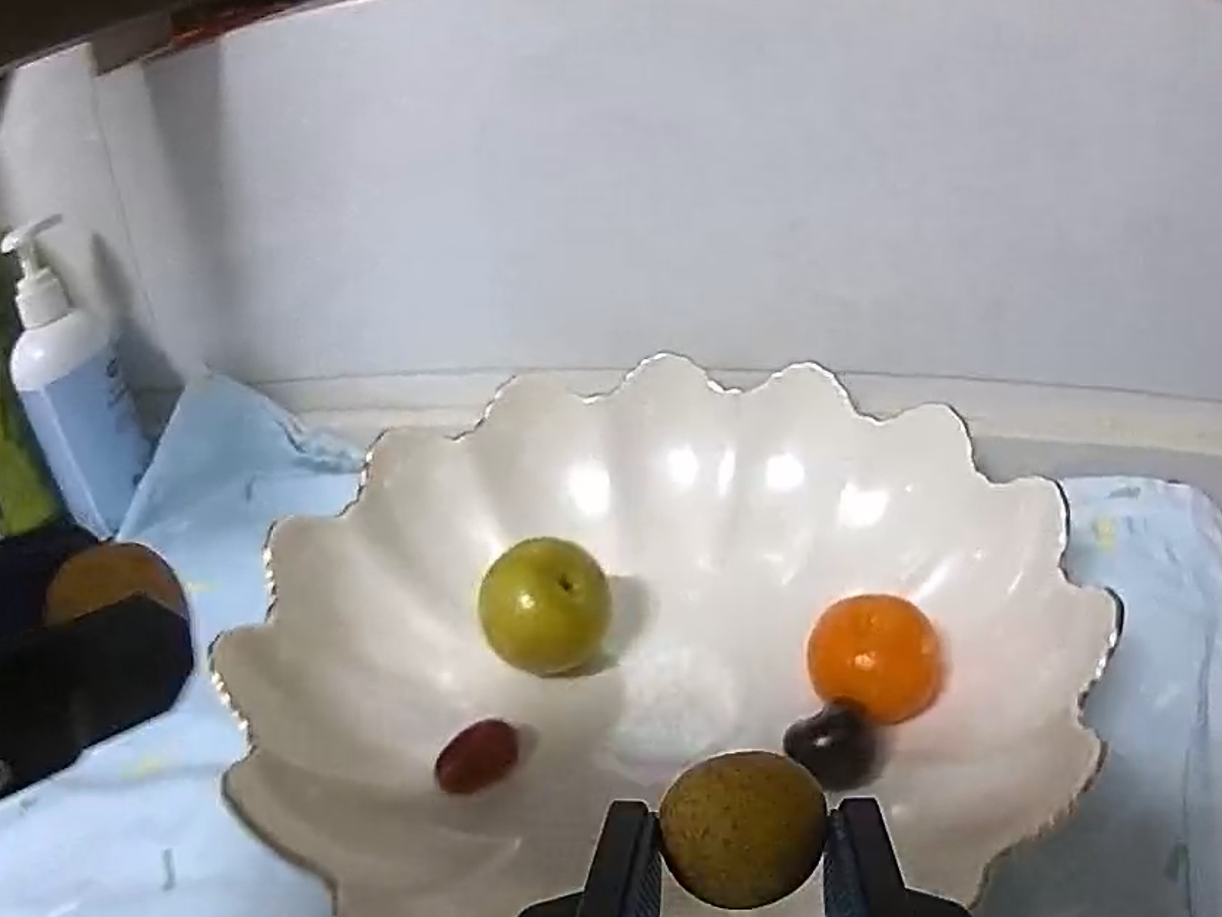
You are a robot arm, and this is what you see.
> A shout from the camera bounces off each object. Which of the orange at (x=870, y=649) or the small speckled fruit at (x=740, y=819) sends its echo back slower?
the orange
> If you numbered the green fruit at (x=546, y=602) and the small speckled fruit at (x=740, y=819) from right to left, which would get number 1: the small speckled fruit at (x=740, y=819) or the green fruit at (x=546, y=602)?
the small speckled fruit
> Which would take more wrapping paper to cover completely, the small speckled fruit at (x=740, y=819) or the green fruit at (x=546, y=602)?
the green fruit
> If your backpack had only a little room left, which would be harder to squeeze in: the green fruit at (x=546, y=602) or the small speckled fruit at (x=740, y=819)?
the green fruit
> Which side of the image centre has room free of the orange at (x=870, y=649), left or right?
left
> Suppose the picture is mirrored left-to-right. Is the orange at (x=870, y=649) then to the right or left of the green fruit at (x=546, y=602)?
left
